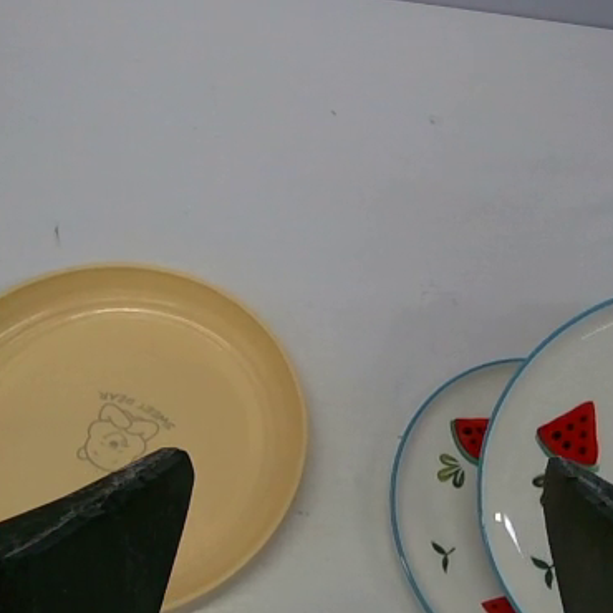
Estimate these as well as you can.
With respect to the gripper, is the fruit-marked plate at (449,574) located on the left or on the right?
Right.
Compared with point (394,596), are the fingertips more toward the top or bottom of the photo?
Top.
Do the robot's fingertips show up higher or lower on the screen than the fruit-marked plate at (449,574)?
Higher.
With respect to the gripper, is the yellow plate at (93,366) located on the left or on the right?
Left.
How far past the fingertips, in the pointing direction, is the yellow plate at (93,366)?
16.1 cm.
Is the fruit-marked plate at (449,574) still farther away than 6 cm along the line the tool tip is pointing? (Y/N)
Y.
